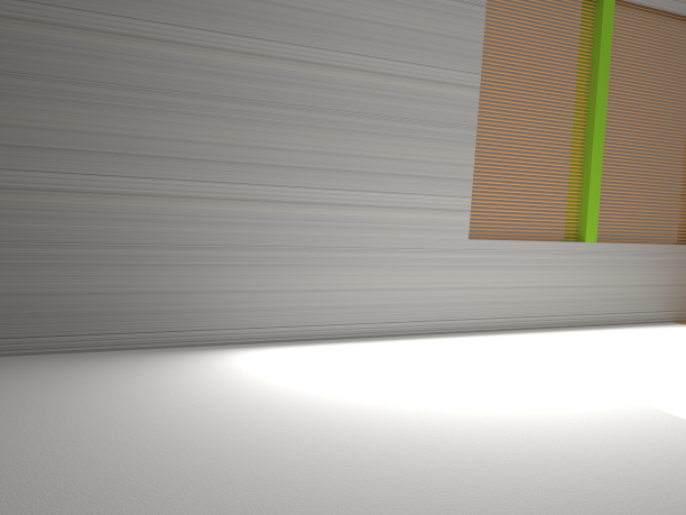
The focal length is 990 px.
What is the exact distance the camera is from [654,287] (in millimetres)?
8409

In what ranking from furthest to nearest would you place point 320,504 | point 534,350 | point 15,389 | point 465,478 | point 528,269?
point 528,269 > point 534,350 > point 15,389 > point 465,478 > point 320,504

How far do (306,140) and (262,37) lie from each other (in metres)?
0.70

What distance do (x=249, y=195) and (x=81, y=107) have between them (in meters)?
1.17

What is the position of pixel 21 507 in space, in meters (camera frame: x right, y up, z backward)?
(-0.98, -0.76, -3.07)

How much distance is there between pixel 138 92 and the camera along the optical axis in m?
5.39

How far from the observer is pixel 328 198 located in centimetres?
626

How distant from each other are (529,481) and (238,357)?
2.26 meters

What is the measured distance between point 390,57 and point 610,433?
2926mm

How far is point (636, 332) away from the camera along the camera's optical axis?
7.83 meters

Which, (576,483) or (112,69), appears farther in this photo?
(112,69)

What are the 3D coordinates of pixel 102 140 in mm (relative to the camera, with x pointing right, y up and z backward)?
(-1301, 630, -5298)

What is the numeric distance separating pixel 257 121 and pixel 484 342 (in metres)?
2.21

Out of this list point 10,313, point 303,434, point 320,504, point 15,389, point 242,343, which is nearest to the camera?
point 320,504

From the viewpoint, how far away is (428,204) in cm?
678

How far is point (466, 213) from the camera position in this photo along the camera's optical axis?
7.01 meters

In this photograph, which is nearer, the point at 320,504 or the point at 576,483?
the point at 320,504

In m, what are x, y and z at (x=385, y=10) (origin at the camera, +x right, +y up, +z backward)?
(0.28, 1.61, -6.36)

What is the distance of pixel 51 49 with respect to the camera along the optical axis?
5061mm

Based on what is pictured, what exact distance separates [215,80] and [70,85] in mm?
886

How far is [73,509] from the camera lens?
309 cm

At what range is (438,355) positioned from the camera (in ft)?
20.3
